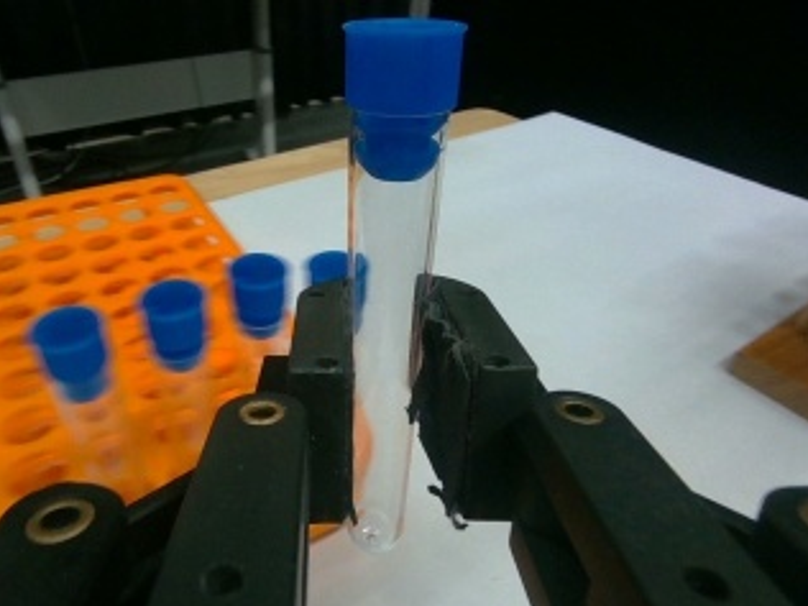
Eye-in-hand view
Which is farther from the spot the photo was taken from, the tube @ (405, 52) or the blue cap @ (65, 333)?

The blue cap.

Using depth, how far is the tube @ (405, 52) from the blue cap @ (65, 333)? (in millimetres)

98 millimetres.

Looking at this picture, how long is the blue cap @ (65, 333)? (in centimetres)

2.2 centimetres.

